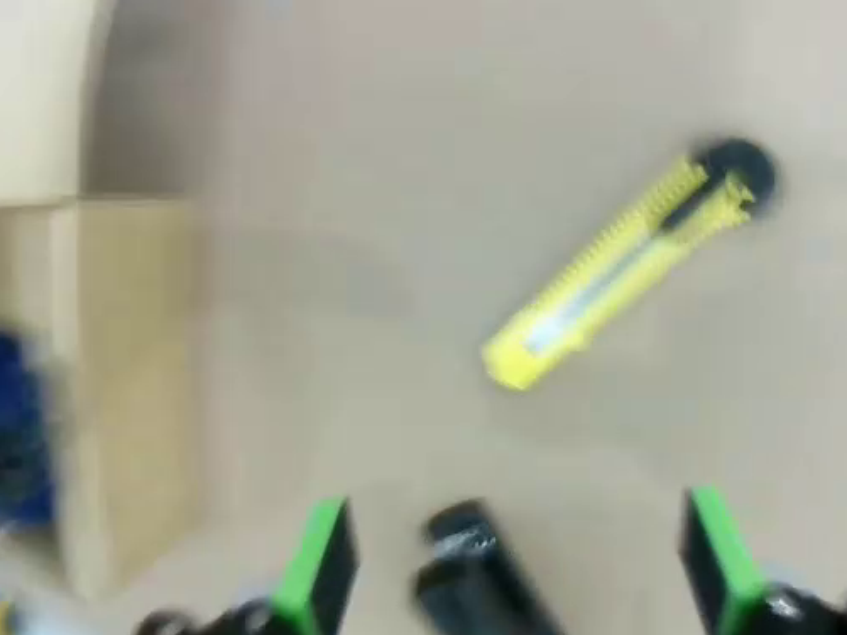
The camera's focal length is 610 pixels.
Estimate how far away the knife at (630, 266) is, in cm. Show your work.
Physical span ~ 3.1 cm
Edge pixels: (602, 230), (648, 289)
Apparent span = sqrt((648 - 602)**2 + (289 - 230)**2) = 75 px
Distance = focal length * physical span / apparent span = 610 * 3.1 / 75 = 25.2 cm
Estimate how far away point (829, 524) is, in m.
0.26
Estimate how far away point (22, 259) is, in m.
0.28
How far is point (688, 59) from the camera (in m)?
0.23
